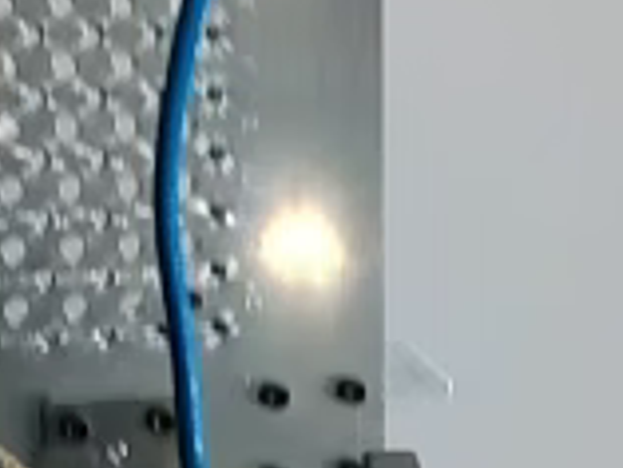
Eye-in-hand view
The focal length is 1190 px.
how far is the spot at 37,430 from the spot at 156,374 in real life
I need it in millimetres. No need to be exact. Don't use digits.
forty-five millimetres

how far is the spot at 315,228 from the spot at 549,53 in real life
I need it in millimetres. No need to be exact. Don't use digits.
six hundred forty-two millimetres

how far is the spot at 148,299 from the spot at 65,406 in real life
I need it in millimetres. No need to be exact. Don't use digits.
forty-seven millimetres

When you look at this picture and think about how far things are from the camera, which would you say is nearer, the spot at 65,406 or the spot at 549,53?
the spot at 65,406

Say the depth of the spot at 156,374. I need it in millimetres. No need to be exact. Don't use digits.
four hundred eleven millimetres

